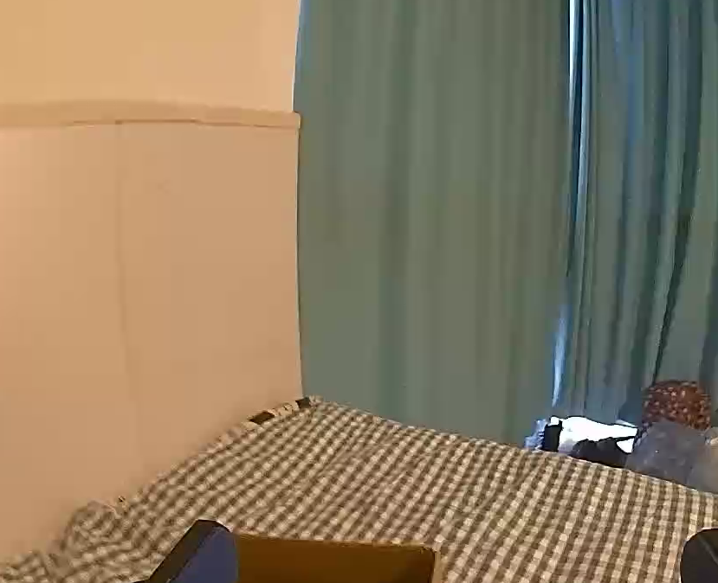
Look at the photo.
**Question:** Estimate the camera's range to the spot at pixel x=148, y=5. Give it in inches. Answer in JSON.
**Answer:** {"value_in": 22.7}

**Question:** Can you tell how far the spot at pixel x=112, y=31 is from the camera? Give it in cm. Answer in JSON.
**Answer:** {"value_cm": 54.5}

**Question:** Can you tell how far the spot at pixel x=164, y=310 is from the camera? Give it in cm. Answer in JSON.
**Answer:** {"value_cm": 66.3}

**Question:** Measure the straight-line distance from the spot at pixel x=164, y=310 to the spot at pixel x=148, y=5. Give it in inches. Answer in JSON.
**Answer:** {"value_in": 15.6}

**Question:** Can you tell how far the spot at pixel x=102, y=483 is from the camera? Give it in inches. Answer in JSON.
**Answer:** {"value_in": 23.1}

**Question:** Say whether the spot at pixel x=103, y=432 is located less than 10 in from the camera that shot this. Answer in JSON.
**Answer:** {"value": false}

